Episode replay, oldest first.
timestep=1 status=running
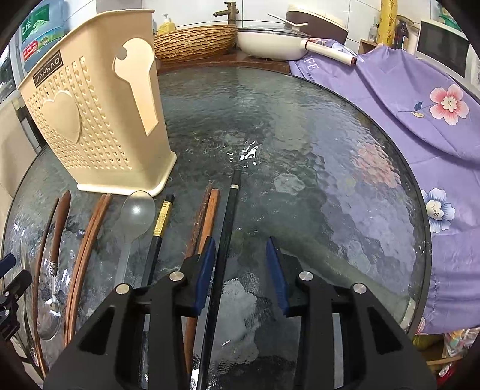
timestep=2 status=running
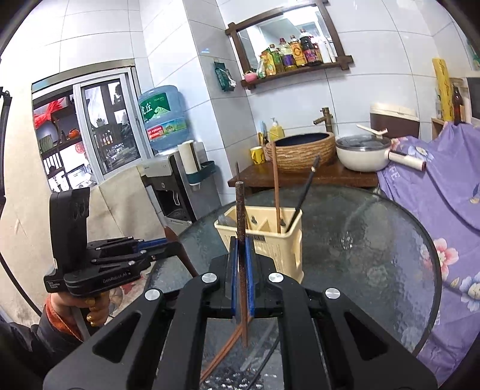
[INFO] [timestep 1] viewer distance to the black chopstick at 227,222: 6 inches
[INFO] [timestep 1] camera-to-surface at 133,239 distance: 5 inches
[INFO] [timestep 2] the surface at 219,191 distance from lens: 49 inches
